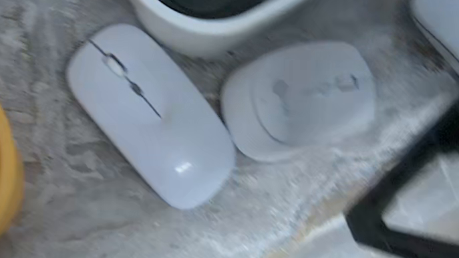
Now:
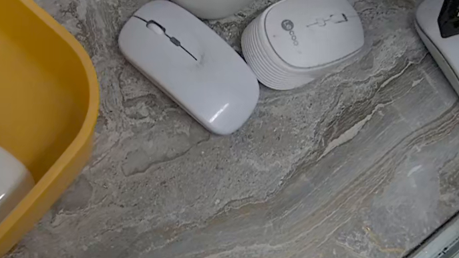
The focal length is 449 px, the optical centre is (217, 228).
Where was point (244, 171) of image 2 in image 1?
[203, 253]
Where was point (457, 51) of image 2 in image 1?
out of view
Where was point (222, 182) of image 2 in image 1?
out of view
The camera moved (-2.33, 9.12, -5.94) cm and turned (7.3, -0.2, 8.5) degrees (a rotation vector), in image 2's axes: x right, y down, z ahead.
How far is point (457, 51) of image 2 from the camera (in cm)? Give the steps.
Match in image 1: out of view, so can't triangulate
Estimated depth: about 36.2 cm
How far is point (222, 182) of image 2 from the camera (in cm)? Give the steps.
Match in image 1: out of view, so can't triangulate
Estimated depth: about 33.2 cm
